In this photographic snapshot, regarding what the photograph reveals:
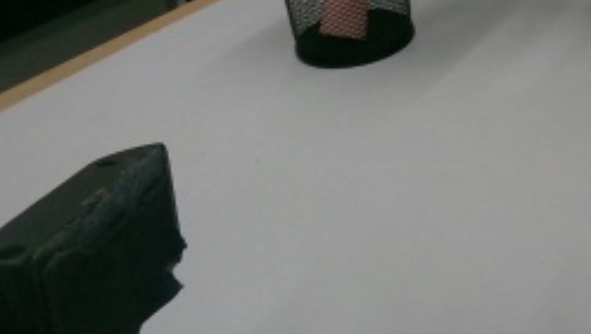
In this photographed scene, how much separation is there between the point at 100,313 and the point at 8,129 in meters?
0.350

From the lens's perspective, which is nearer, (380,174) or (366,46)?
(380,174)

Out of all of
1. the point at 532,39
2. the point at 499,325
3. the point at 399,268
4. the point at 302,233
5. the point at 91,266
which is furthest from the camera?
the point at 532,39

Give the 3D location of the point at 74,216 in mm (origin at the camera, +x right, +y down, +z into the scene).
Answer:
(-31, 7, 77)

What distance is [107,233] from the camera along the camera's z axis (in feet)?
0.264

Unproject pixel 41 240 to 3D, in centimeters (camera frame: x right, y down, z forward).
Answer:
(-3.3, 1.0, 7.2)

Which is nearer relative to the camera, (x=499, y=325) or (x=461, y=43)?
(x=499, y=325)

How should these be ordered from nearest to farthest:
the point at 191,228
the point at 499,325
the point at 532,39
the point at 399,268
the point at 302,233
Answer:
1. the point at 499,325
2. the point at 399,268
3. the point at 302,233
4. the point at 191,228
5. the point at 532,39

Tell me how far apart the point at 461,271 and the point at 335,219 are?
0.200ft

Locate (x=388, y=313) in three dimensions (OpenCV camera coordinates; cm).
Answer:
(3.2, 5.1, 17.3)

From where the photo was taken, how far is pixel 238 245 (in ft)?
0.730

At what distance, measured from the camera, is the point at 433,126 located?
0.257 meters

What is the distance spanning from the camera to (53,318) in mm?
70

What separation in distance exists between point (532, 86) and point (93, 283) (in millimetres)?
252

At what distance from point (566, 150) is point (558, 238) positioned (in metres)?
0.056

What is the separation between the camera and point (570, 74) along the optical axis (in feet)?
0.870

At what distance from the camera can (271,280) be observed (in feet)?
0.657

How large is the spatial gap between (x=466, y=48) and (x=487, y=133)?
3.79 inches

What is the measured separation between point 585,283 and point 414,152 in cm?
10.3

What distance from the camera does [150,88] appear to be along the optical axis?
1.254 feet

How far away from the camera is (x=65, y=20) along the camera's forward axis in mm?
1739

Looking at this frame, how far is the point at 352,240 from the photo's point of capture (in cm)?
20.7

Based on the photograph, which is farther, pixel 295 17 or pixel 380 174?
pixel 295 17
